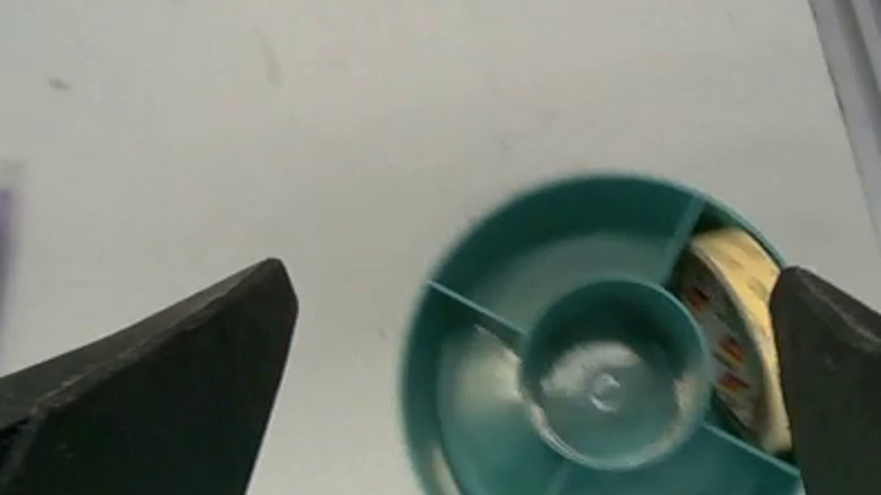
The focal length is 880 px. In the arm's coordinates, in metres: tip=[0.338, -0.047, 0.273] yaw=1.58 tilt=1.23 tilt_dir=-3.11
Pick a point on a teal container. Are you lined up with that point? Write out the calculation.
Teal container: pixel (607, 455)
Going straight down, the gripper lands at: (573, 400)
Error right in the image: about 0.013 m
Error up in the image: about -0.021 m
Image right, in the arm's axes = (cos(yaw), sin(yaw)) = (cos(1.58), sin(1.58)) = (-0.009, 1.000)
Image up, in the arm's axes = (-sin(yaw), cos(yaw)) = (-1.000, -0.009)
Move = error right * image right + error up * image up = 0.013 * (-0.009, 1.000) + (-0.021) * (-1.000, -0.009) = (0.021, 0.013) m
New position = tip + move = (0.338, -0.047) + (0.021, 0.013) = (0.359, -0.034) m
Distance to move = sqrt(0.021^2 + 0.013^2) = 0.025 m
Lined up (within 0.02 m)? 0.025 >= 0.02, so no
